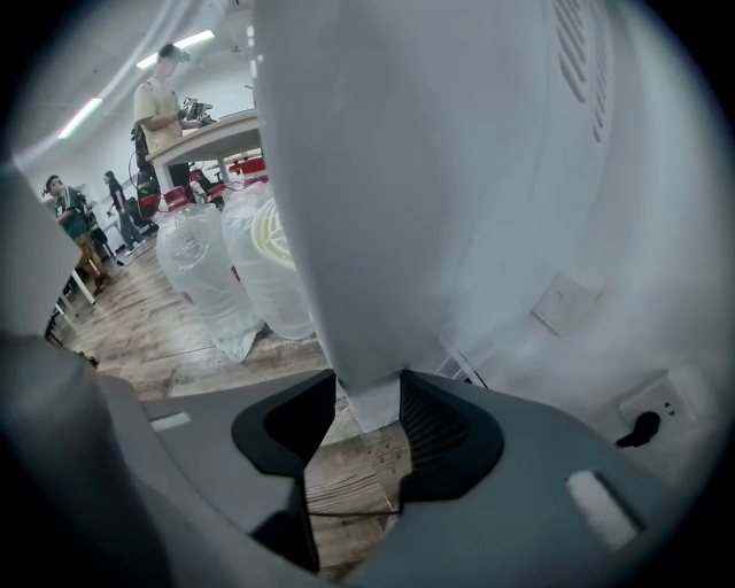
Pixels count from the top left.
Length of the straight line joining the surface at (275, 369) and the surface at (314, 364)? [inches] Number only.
5.0
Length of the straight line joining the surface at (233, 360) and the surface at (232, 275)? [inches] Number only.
11.2
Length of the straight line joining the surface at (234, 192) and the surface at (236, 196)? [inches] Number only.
0.5
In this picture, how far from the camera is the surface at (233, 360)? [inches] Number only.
18.6
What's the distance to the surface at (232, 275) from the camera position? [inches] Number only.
17.4
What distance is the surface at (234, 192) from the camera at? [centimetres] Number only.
28.7
